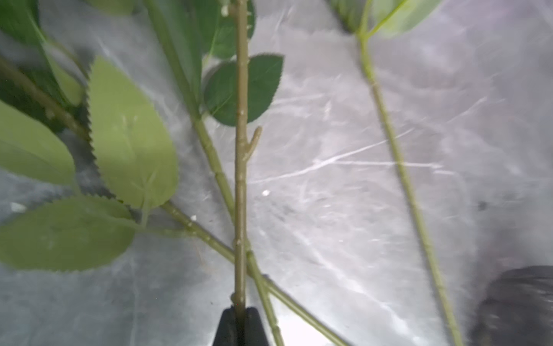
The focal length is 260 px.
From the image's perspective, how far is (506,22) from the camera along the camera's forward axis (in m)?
0.24

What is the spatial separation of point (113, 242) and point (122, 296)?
2.3 centimetres

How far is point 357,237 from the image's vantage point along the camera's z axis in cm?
15.7

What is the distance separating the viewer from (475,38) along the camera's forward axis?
0.22 m

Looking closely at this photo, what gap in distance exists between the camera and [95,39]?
4.22 inches

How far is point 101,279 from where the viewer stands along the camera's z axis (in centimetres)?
10.0

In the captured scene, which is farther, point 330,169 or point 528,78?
point 528,78

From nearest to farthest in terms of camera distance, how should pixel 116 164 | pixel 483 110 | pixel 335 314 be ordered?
1. pixel 116 164
2. pixel 335 314
3. pixel 483 110

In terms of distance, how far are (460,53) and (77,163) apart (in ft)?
0.85

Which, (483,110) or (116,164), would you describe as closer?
(116,164)

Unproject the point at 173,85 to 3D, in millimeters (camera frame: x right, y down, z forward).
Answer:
(-51, -40, 120)

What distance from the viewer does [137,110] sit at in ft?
0.32

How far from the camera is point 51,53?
99 mm

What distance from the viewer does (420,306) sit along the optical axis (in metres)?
0.17

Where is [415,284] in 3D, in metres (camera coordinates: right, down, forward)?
(0.085, 0.066, 0.172)

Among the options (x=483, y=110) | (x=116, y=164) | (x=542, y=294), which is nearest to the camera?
(x=116, y=164)

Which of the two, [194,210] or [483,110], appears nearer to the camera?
[194,210]

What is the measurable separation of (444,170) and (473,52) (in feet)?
0.31

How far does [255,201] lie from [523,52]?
26.6 cm

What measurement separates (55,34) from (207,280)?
12.3 cm

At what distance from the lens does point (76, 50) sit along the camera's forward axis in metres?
0.10

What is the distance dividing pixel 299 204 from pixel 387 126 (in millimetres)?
79

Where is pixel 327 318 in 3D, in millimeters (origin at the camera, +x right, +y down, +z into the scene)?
(27, 75, 143)
